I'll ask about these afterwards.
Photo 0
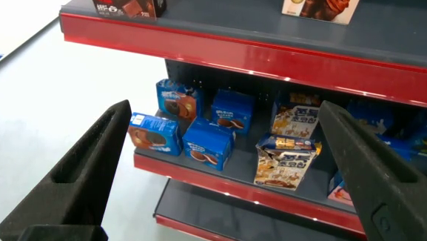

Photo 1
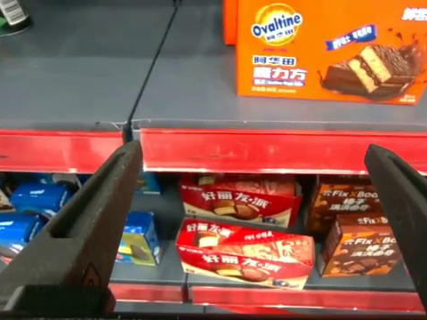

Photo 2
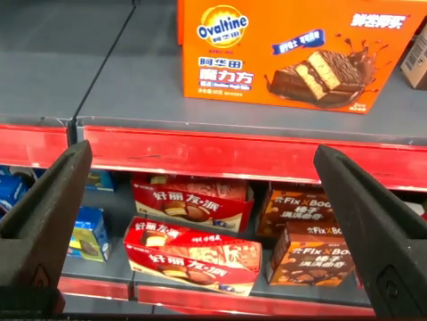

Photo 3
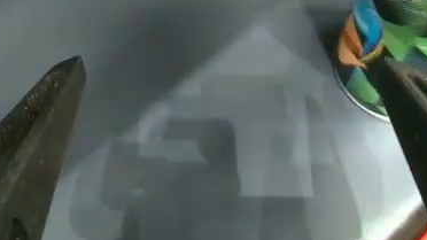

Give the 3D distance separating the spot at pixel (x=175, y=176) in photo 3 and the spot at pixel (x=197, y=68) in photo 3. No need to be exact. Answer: 6cm.
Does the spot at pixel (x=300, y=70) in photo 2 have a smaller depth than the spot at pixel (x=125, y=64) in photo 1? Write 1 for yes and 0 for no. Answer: 1
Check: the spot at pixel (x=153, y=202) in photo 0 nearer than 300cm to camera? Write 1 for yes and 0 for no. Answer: 1
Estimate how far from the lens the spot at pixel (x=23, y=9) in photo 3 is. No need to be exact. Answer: 25cm.
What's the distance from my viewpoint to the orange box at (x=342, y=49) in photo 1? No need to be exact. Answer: 23cm.
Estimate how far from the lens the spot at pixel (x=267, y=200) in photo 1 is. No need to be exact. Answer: 57cm.
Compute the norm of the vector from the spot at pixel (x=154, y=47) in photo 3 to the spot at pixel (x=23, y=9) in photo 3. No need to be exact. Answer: 11cm.
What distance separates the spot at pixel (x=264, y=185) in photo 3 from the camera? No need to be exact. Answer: 18cm.
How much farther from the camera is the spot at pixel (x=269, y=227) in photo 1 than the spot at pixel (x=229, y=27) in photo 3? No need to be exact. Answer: 40cm.
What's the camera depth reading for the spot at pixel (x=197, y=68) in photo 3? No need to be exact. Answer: 21cm.
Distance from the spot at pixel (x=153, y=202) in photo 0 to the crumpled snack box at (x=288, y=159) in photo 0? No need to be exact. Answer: 84cm.
